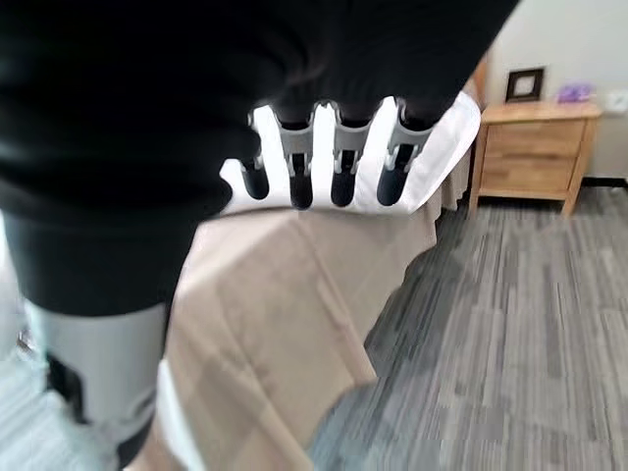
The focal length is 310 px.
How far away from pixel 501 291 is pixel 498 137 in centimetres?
79.1

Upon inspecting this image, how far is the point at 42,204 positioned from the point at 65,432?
4.9 centimetres

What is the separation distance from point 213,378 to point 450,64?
13.24 inches

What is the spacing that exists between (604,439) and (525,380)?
0.16 m

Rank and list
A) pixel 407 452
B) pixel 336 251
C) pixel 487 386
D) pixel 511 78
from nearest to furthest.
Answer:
pixel 336 251 < pixel 407 452 < pixel 487 386 < pixel 511 78

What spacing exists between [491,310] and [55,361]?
1071mm

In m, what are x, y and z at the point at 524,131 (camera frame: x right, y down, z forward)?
(0.963, -0.507, 1.329)

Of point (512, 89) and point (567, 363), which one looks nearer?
point (567, 363)

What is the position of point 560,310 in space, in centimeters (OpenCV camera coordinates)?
(74.1, 17.0, 88.0)

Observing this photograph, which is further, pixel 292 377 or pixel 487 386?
pixel 487 386

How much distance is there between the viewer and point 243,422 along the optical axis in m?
0.34

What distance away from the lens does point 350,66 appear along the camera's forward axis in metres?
0.07

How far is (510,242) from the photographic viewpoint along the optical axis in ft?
3.97

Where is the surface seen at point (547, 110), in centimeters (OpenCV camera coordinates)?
(109.7, -62.1, 137.1)

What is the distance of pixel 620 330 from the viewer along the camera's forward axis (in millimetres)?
788

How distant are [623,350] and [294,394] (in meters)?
0.85

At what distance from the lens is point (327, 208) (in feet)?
1.61

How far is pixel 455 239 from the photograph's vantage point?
1.29 m

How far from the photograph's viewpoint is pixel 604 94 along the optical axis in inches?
55.16

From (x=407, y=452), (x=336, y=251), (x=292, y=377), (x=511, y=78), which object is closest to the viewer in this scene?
(x=292, y=377)

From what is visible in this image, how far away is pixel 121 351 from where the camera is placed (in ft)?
0.21

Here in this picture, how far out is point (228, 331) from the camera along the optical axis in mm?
349

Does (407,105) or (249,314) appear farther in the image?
(249,314)
